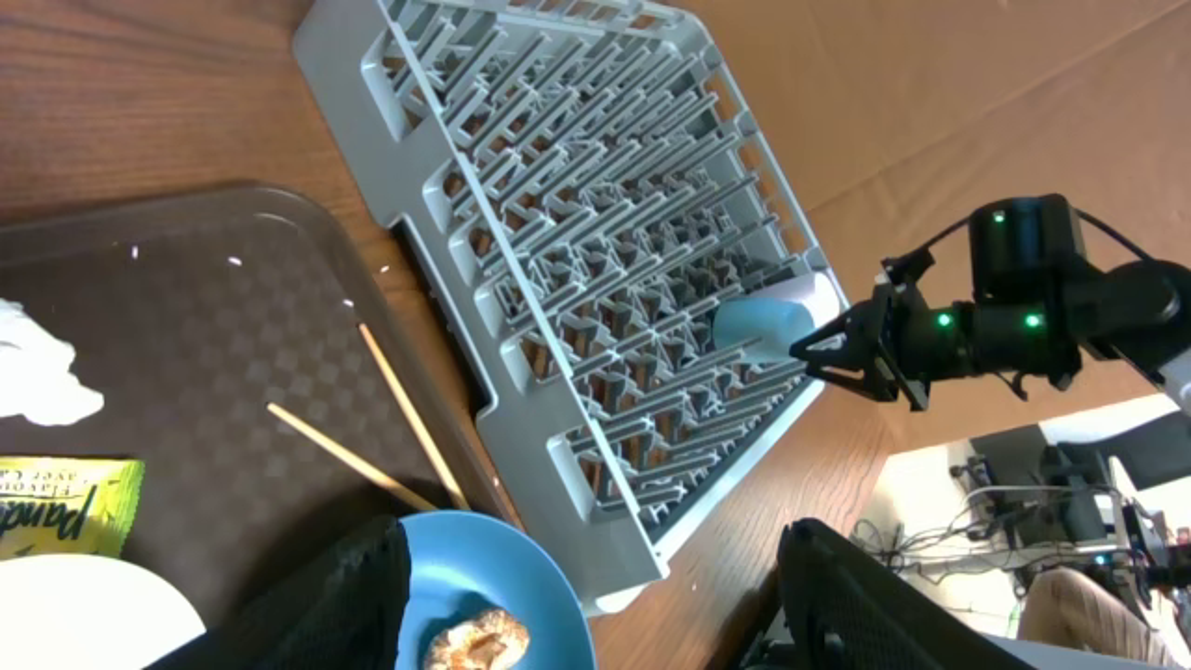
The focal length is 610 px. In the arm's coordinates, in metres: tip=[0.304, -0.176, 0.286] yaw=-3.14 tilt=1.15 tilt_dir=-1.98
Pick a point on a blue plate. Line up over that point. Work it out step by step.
Blue plate: pixel (481, 568)
Spot straight below the gripper: (183, 639)
Gap right in the picture ~ 0.144 m
Gap up in the picture ~ 0.047 m
Picture right, in the arm's axes = (cos(yaw), sin(yaw)) = (cos(-3.14), sin(-3.14)) = (-1.000, -0.002)
Picture up, in the arm's axes = (-sin(yaw), cos(yaw)) = (0.002, -1.000)
Move = gap right * picture right + gap up * picture up = 0.144 * (-1.000, -0.002) + 0.047 * (0.002, -1.000) = (-0.144, -0.047) m
Goal = tip + move = (0.304, -0.176) + (-0.144, -0.047) = (0.160, -0.223) m
Distance to move = sqrt((-0.144)**2 + (-0.047)**2) = 0.151 m
Lined up before moving (within 0.02 m)? 0.151 >= 0.02, so no
